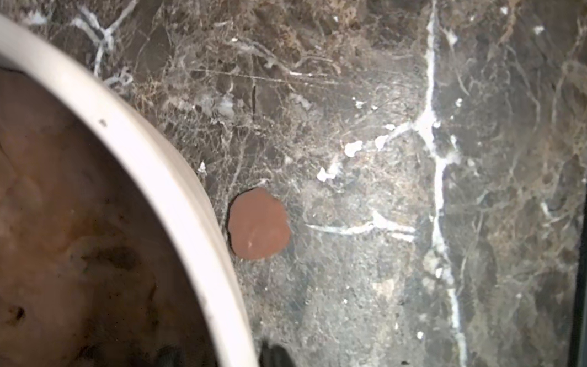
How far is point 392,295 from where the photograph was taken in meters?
0.267

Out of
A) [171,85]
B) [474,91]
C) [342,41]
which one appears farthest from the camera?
[474,91]

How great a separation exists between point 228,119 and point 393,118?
11.0 cm

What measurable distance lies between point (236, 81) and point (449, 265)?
0.181 meters

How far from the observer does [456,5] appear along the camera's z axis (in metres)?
0.269

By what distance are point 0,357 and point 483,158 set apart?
0.284 meters

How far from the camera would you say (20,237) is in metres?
0.114

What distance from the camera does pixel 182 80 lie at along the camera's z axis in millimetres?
232

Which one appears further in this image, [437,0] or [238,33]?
[437,0]

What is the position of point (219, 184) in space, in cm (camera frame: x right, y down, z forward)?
(-5.0, 0.0, 24.0)

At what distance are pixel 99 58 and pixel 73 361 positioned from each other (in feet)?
0.576

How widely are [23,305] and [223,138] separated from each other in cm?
14.8

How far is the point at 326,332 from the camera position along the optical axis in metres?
0.258

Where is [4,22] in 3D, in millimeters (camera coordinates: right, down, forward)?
(-54, -28, 58)

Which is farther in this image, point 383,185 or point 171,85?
point 383,185

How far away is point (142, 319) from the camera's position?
0.125 m

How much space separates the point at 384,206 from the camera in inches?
10.38

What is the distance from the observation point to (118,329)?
0.123 m

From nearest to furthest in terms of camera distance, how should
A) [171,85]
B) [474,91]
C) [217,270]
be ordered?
[217,270] → [171,85] → [474,91]

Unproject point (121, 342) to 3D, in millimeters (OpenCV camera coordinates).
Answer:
(-60, 52, 124)

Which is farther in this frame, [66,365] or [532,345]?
[532,345]

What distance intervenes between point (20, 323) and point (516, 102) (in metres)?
0.306

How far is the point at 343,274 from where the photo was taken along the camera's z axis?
25.9cm
